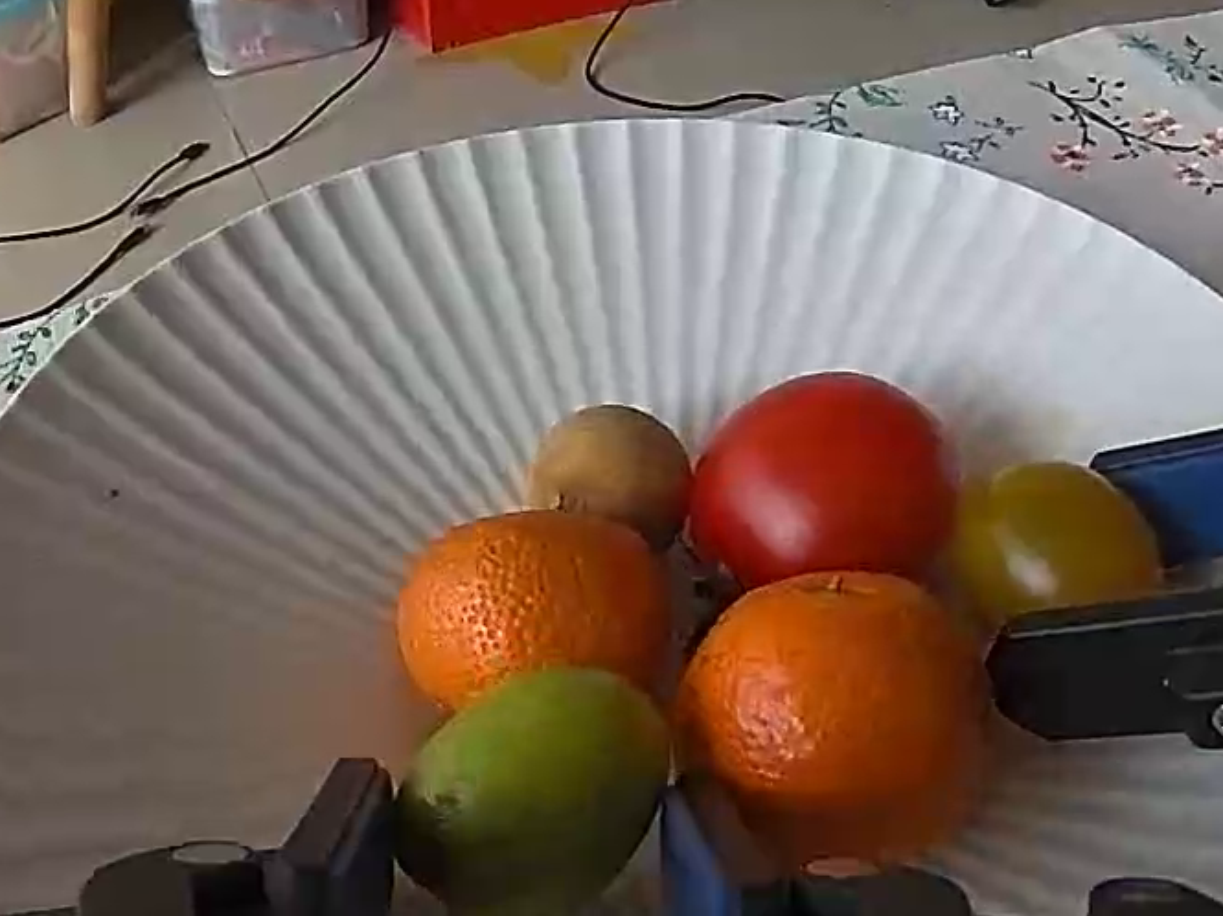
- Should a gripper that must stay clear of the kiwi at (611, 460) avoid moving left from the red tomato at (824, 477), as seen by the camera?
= yes
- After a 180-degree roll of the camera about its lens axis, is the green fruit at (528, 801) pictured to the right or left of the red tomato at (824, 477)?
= right
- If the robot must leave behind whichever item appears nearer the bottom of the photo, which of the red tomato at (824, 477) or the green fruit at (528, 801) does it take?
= the red tomato
